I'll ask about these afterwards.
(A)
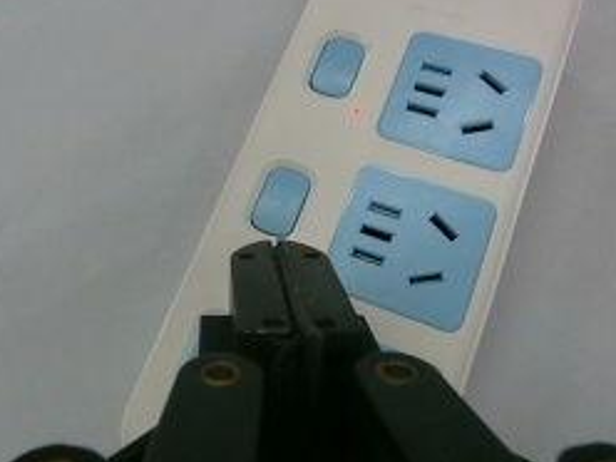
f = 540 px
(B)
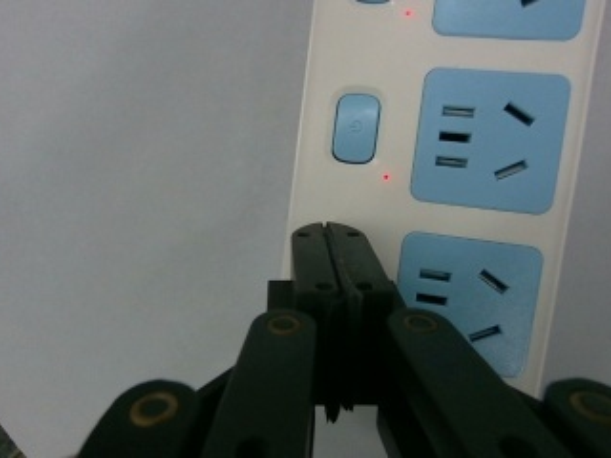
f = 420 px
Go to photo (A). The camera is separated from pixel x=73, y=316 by 16.0 centimeters.
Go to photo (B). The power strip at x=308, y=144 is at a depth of 11.4 centimeters.
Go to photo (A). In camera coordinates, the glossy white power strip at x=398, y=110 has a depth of 14.7 centimeters.
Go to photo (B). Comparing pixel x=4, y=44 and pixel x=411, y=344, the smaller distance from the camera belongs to pixel x=411, y=344.
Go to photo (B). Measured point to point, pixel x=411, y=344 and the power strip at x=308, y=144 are 6.5 centimeters apart.
